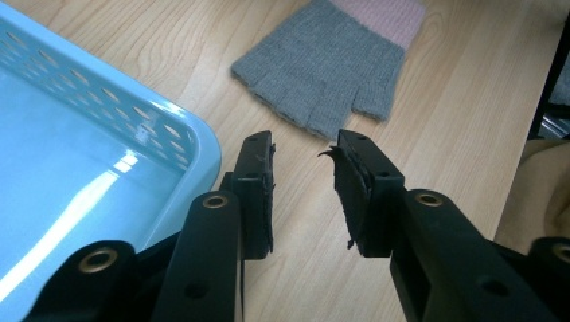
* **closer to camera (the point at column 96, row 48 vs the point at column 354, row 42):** the point at column 96, row 48
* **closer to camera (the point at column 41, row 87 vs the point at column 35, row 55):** the point at column 35, row 55
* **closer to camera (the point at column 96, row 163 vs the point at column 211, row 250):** the point at column 211, row 250
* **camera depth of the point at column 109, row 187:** 173 millimetres
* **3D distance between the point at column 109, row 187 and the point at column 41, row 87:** 74 millimetres
